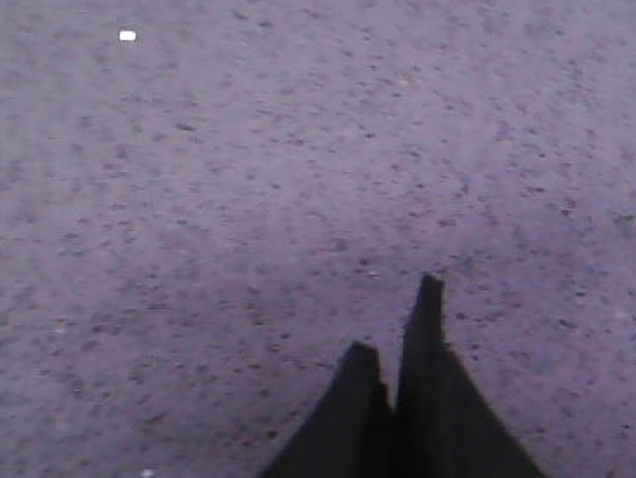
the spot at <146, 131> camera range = 32 centimeters
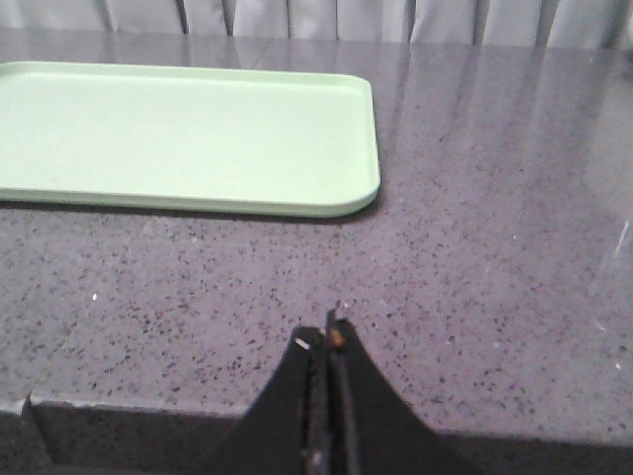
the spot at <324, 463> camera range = 10 centimeters
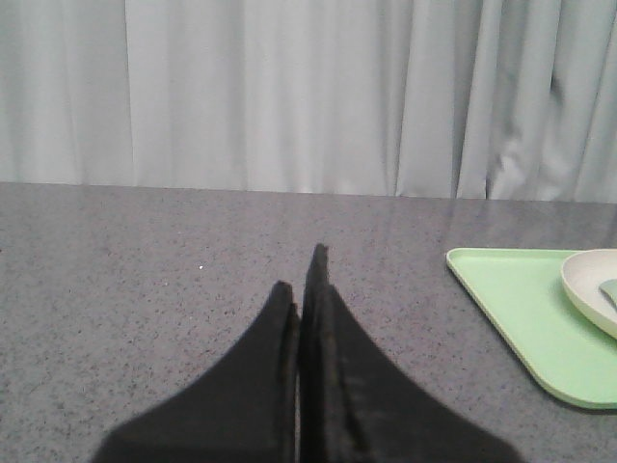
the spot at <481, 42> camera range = 74 centimeters
